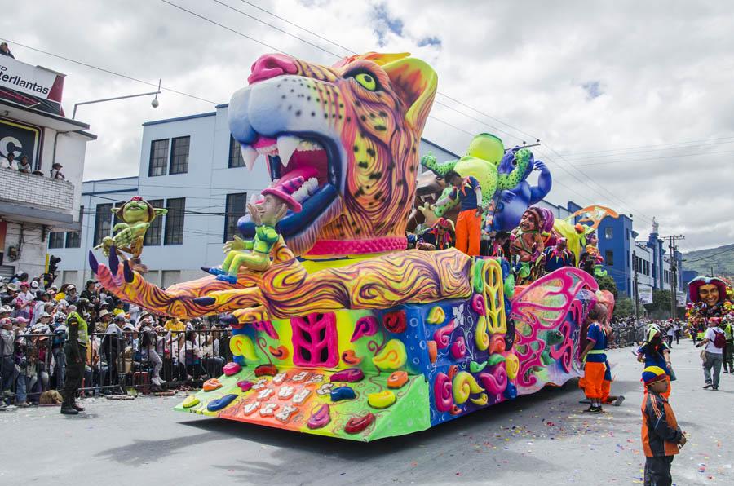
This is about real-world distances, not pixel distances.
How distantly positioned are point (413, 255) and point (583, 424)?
9.92 feet

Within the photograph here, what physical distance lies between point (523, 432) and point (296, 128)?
12.9 feet

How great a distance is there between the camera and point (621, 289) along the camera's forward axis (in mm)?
41594

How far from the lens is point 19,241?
15.1 meters

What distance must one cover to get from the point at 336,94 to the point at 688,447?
4810mm

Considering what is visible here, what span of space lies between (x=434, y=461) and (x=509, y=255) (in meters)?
3.87

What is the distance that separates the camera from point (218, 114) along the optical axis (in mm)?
22266

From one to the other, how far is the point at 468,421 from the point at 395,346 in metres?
1.82

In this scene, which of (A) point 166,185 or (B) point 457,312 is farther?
(A) point 166,185

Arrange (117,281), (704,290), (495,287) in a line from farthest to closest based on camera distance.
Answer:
(704,290)
(495,287)
(117,281)

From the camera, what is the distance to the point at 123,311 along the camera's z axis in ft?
39.6

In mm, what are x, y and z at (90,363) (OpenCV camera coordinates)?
(-4245, 1844, 8938)

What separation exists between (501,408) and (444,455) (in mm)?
2576

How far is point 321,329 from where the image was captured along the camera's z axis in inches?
237

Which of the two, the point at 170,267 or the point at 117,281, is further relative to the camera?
the point at 170,267

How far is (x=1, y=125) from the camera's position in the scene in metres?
15.1

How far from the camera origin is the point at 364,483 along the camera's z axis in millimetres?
4395

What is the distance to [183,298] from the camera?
15.6 feet

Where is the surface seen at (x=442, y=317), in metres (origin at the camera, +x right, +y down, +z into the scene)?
(0.75, 0.74, 5.77)

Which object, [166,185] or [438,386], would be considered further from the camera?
[166,185]

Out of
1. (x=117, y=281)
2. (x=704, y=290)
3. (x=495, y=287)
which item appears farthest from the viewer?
(x=704, y=290)

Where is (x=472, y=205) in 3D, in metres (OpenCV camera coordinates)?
(1.26, -0.45, 6.96)

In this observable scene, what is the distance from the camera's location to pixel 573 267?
9.20 meters
